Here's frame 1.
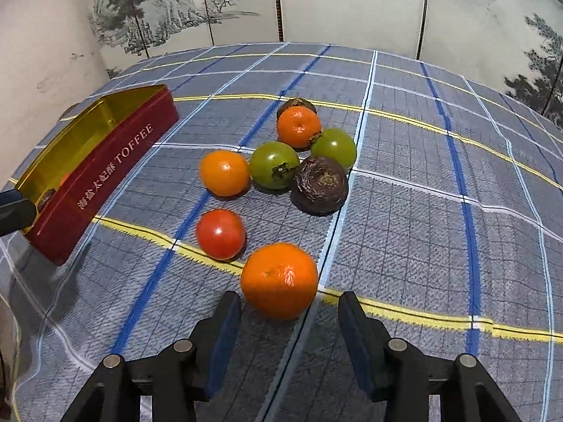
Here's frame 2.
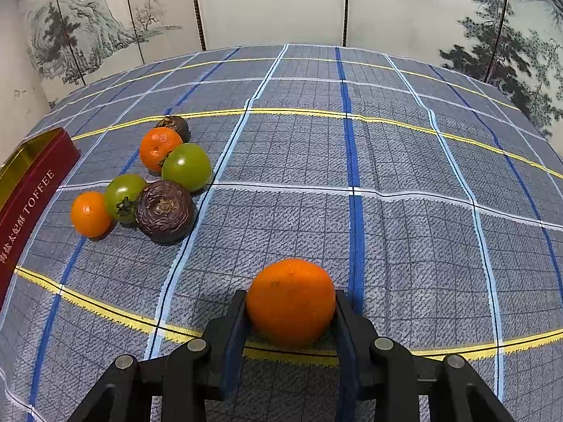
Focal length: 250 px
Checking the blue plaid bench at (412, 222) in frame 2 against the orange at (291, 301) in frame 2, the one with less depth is the orange.
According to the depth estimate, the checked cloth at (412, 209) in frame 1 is 17.1 cm from the camera.
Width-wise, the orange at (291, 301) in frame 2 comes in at 3.7 cm.
